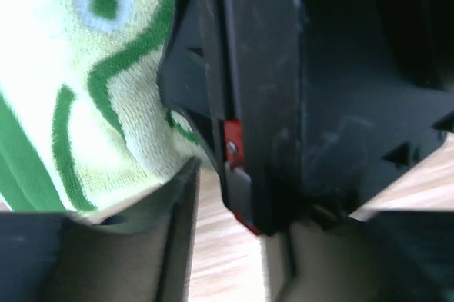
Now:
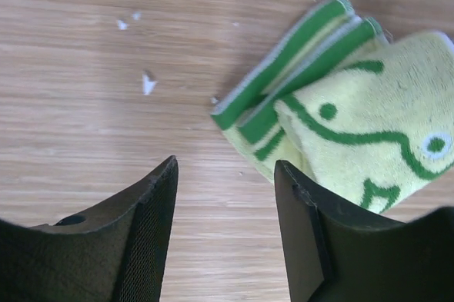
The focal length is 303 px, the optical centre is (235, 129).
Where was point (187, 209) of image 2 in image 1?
out of view
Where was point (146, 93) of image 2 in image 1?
out of view
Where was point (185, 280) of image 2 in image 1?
out of view
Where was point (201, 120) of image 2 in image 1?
out of view
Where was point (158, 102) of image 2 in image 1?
out of view
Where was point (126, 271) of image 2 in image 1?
on the gripper
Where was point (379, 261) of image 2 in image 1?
on the gripper
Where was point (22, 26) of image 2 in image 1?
out of view
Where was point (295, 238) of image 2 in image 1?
on the gripper
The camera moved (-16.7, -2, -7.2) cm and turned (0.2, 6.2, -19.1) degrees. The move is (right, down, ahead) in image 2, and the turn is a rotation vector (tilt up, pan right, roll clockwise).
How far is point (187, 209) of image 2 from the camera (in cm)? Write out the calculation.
In image 1: out of view, so can't triangulate
Estimated depth ≈ 23.5 cm
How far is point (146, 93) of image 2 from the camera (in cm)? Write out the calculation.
In image 1: out of view, so can't triangulate
Estimated depth ≈ 21.0 cm
